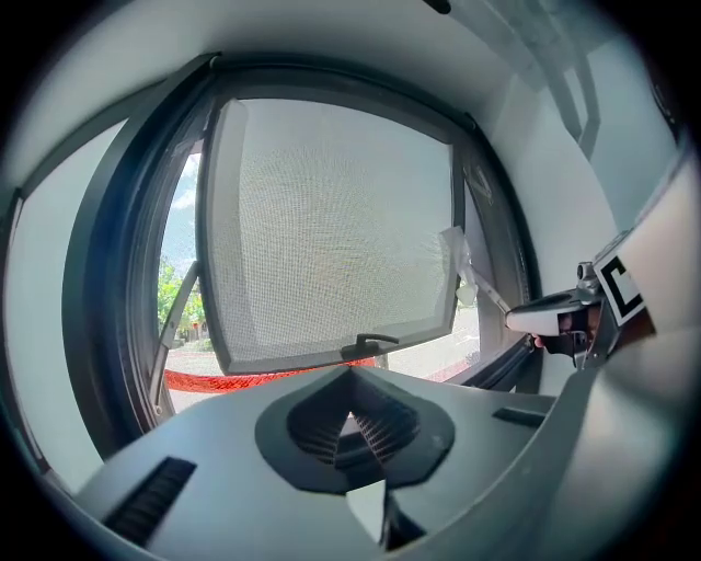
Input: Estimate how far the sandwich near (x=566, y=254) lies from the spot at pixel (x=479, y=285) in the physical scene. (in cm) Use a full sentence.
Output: The camera can't see the sandwich from here.
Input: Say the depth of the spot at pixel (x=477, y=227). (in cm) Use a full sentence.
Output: The spot at pixel (x=477, y=227) has a depth from the camera of 49.7 cm.
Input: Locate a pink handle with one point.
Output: The camera can't see the pink handle from here.
